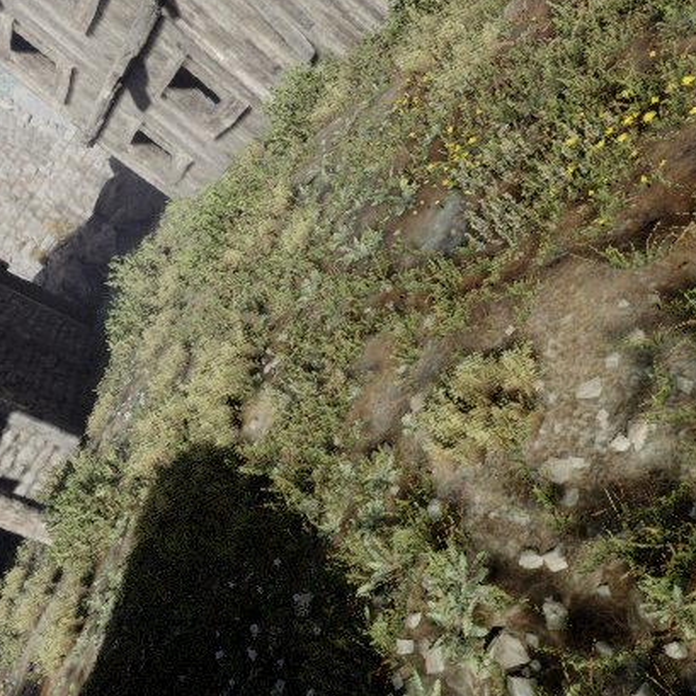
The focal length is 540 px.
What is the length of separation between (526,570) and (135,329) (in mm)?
8683

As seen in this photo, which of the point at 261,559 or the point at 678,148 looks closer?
the point at 678,148

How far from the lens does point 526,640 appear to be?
1955mm

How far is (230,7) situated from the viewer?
7343mm

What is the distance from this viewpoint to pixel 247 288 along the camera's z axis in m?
6.01

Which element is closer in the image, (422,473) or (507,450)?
(507,450)

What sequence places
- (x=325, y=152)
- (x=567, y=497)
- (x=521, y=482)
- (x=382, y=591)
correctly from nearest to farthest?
(x=567, y=497), (x=521, y=482), (x=382, y=591), (x=325, y=152)

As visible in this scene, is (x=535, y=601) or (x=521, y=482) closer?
(x=535, y=601)

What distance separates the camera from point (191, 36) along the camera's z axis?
8.00 meters

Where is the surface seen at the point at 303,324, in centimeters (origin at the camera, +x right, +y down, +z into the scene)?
(-36, -19, 421)

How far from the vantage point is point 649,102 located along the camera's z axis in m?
2.78

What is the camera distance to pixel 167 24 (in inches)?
316

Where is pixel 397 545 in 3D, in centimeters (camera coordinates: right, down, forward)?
(20, 85, 244)

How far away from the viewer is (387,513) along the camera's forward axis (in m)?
2.52

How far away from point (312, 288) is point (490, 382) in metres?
2.30

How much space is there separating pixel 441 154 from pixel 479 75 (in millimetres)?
711

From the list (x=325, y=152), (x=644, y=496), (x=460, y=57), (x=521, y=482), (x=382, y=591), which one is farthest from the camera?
(x=325, y=152)

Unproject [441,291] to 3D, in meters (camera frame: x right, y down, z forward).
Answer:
(0.53, -0.34, 3.30)

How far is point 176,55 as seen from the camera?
27.5 ft

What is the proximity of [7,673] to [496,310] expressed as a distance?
262 inches

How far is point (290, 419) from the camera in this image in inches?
144

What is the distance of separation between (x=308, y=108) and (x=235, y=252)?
95.5 inches

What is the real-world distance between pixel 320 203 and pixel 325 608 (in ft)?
13.1
